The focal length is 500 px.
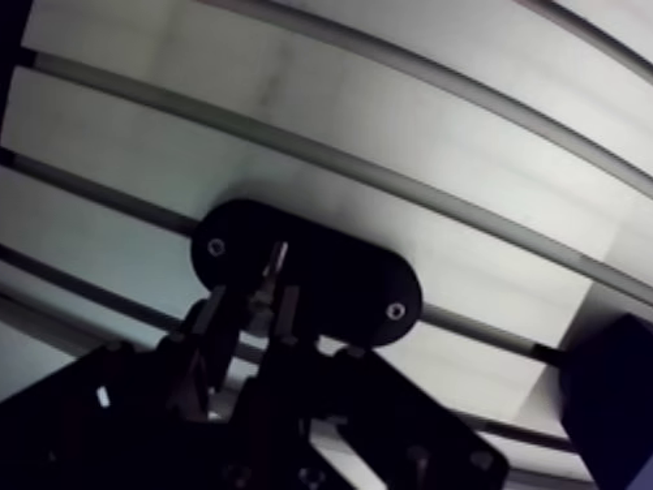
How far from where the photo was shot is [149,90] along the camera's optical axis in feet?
0.669

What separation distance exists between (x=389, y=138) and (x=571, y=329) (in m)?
0.132

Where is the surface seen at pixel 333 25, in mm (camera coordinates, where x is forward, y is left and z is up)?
(195, -2, 92)

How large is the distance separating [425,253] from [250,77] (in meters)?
0.107

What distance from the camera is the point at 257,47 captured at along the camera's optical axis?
193mm

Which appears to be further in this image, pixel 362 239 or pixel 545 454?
pixel 545 454

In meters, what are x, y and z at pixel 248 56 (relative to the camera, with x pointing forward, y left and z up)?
(0.194, 0.033, 0.077)

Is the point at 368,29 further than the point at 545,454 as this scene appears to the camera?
No

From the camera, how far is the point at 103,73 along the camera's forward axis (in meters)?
0.202

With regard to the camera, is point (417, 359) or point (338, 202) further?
point (417, 359)

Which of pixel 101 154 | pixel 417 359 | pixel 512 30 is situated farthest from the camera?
pixel 417 359

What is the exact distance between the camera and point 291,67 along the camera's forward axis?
195 mm

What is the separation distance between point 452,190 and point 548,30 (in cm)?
8.4

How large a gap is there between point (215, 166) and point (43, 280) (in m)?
0.112

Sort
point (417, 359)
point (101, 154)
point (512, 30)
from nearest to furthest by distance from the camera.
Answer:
point (512, 30) → point (101, 154) → point (417, 359)

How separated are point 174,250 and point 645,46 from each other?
24.0 centimetres

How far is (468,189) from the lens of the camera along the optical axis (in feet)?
0.683

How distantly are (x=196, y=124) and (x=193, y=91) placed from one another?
0.014 metres

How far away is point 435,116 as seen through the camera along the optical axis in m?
0.200

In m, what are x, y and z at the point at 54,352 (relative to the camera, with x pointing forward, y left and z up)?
(0.223, 0.139, -0.054)

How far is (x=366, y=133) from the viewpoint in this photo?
202mm

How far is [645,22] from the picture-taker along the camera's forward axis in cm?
18.1

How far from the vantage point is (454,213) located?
0.219 metres
